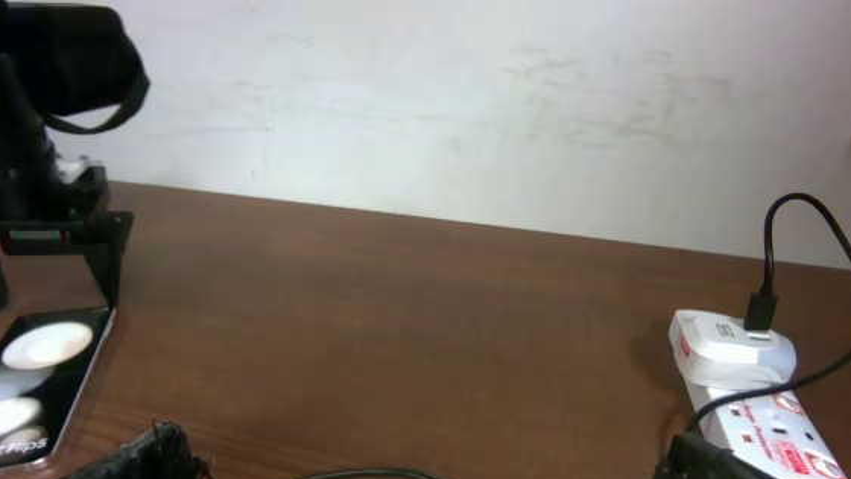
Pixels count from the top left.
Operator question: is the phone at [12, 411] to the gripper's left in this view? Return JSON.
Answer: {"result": true}
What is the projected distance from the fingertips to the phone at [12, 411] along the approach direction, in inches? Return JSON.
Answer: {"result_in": 7.1}
